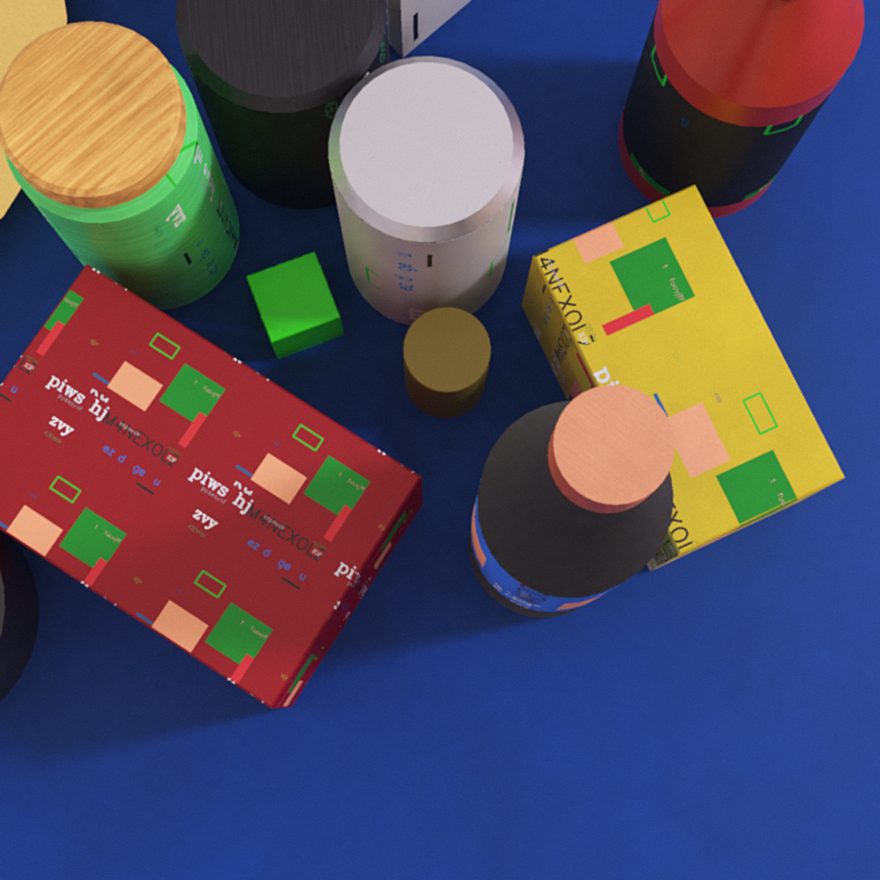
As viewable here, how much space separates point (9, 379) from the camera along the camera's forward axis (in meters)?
0.521

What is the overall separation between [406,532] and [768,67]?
0.745ft

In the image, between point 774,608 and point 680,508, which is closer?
point 680,508

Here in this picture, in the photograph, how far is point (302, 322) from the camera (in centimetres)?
57.4

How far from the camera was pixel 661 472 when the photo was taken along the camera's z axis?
1.181 feet

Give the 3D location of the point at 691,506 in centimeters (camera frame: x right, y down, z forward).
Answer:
(8.9, 2.4, 52.1)

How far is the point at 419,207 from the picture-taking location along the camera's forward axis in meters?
0.485

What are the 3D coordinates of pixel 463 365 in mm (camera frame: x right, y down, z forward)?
(9, -28, 548)

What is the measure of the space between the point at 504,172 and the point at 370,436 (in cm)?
14.8

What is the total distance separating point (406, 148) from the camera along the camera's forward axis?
489mm

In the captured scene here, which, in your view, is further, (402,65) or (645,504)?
(402,65)

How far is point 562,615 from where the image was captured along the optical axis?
1.915ft

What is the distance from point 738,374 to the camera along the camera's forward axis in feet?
1.738

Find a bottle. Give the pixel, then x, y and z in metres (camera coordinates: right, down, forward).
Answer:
[573, 501], at (0.034, 0.016, 0.374)

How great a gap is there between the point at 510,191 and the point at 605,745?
8.82 inches

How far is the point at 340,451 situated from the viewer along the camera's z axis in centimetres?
51.7

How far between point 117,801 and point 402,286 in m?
0.228

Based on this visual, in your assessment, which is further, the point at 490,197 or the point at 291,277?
the point at 291,277
